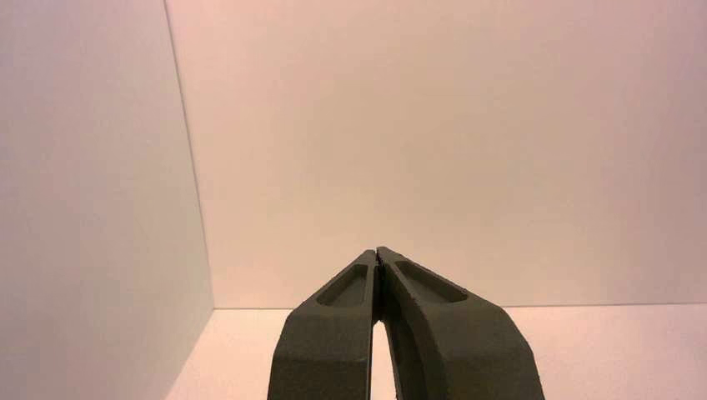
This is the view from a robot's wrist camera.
[request] What depth does the camera see point 455,174 at?
[reply] ~52.1 cm.
[request] Estimate how far from the lens point 608,184 is.
[reply] ~52.7 cm.
[request] More than 80 cm between the camera and point 629,144?
[reply] No.
